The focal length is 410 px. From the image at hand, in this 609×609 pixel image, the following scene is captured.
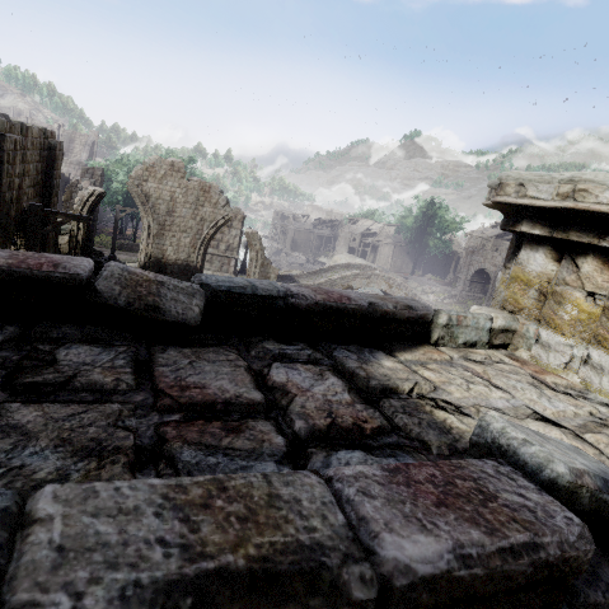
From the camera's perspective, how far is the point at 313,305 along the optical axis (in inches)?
101

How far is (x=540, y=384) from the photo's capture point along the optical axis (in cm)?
270

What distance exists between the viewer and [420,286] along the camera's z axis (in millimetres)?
56589

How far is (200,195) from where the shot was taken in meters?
21.0

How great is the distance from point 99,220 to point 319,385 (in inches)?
2757

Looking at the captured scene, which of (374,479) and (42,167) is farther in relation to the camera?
(42,167)

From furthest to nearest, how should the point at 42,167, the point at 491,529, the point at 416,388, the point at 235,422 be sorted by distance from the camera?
the point at 42,167, the point at 416,388, the point at 235,422, the point at 491,529

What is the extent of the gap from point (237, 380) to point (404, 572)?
46.9 inches

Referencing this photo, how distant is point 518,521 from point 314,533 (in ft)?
1.53

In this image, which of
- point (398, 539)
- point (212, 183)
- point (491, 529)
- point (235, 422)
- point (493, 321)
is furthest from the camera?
point (212, 183)

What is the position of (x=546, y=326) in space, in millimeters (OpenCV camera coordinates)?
(1787, 152, 3108)

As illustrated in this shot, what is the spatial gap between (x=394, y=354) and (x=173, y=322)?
1388 mm

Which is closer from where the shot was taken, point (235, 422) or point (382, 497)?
point (382, 497)

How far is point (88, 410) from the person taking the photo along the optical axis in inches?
54.2

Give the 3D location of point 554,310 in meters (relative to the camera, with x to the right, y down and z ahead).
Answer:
(1.81, 0.04, 3.02)

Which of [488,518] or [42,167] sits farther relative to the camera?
[42,167]

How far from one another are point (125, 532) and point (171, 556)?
9cm

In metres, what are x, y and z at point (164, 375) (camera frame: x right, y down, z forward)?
(-0.59, 0.30, 1.72)

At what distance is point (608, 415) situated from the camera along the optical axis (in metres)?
2.43

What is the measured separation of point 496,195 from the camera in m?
3.29

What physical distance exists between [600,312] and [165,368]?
282 centimetres

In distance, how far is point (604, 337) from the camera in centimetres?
274

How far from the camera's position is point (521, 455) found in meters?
1.17
